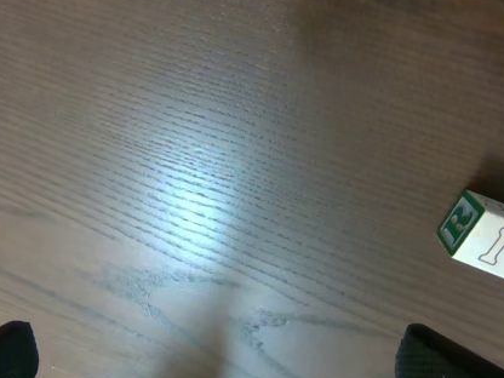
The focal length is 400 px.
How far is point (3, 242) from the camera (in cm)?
29.9
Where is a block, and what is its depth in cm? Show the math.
Position in the image: (491, 238)
Edge pixels: (478, 267), (503, 204)
Apparent span = sqrt((503 - 478)^2 + (267 - 204)^2) = 68 px
Real span: about 3.4 cm
Depth = focal length * real span / apparent span = 400 * 3.4 / 68 = 20.0 cm
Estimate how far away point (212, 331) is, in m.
0.288
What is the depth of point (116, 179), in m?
0.256
